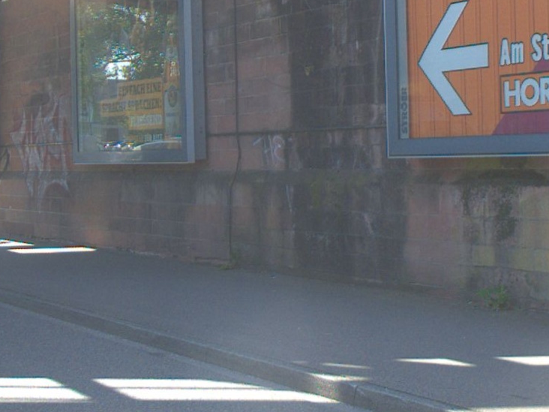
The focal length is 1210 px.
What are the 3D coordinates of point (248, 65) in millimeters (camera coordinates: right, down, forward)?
(-326, -1672, 15063)

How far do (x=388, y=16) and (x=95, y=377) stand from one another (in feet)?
16.6

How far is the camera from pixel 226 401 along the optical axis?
841 centimetres

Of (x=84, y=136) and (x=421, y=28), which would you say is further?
(x=84, y=136)

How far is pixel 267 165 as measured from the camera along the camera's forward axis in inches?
586

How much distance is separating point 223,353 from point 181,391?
1.03 metres

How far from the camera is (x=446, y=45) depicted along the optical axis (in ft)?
37.3

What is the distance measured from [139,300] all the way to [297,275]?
194cm

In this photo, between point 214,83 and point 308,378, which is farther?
point 214,83

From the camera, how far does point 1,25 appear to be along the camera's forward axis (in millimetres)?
22800

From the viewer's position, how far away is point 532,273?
1080 cm

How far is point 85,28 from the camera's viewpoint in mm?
18700

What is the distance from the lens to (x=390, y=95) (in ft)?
40.8

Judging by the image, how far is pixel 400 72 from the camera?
11.9 meters

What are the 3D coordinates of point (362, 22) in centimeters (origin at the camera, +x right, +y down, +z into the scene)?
(94, -187, 1293)

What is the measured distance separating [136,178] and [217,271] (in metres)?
2.79

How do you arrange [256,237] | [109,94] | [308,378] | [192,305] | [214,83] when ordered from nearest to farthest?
[308,378], [192,305], [256,237], [214,83], [109,94]

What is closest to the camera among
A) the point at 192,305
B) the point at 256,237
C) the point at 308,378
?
the point at 308,378

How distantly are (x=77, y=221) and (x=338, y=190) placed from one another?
298 inches

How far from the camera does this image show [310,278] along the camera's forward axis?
45.5 feet

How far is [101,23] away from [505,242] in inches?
354

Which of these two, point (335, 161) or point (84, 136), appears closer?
point (335, 161)

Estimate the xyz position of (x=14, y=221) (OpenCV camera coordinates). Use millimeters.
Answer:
(-4819, 282, 22432)
